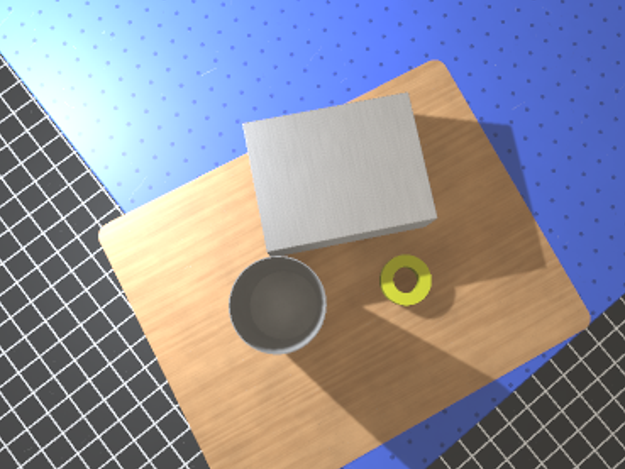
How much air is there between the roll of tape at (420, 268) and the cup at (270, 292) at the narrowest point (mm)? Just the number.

77

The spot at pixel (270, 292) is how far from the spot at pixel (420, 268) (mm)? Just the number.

187

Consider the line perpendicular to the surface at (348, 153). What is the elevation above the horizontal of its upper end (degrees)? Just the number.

90

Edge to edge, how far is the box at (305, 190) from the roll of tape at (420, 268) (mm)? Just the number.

30

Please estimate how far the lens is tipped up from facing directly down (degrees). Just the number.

7

